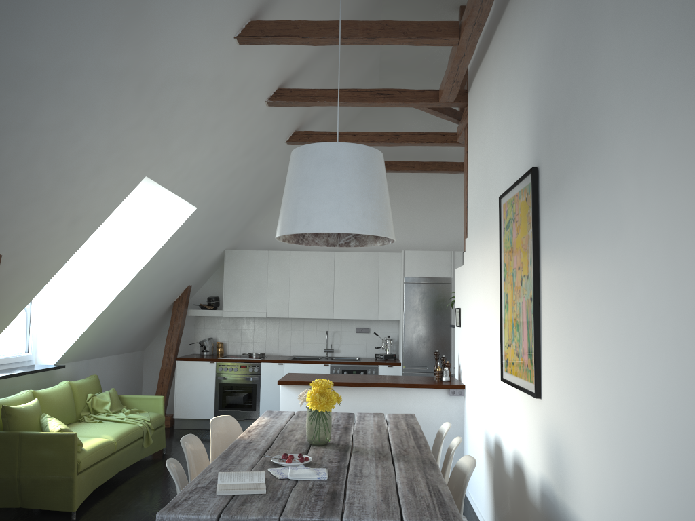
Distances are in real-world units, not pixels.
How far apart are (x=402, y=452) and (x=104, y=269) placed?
4.14m

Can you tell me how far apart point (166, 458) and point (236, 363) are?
1749mm

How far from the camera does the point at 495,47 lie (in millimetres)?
4267

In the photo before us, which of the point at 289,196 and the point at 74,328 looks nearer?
the point at 289,196

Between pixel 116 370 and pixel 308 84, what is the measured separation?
170 inches

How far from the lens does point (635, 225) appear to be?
197cm

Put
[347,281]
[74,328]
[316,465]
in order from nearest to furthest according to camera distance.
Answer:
[316,465] < [74,328] < [347,281]

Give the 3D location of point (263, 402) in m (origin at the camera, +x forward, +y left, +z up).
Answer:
(7.71, 1.08, -1.82)

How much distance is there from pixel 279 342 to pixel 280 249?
132 cm

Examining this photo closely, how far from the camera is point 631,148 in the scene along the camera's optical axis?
201cm

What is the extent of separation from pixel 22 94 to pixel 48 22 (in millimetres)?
421

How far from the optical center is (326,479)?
2.71 m

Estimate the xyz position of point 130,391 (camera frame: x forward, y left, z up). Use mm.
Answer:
(8107, 2921, -1769)

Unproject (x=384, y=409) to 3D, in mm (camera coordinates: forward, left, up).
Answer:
(5409, -332, -1339)

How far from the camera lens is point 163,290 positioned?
7.30 meters

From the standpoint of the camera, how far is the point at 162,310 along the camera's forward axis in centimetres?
787

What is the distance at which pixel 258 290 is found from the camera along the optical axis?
8.13 m

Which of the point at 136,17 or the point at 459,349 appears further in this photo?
the point at 459,349

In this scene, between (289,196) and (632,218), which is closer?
(632,218)

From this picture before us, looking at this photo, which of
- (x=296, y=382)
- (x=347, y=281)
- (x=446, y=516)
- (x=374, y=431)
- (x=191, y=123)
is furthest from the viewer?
(x=347, y=281)

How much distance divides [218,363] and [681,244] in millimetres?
6768

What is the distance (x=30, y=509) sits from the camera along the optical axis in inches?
181

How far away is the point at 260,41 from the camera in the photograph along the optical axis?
437 cm
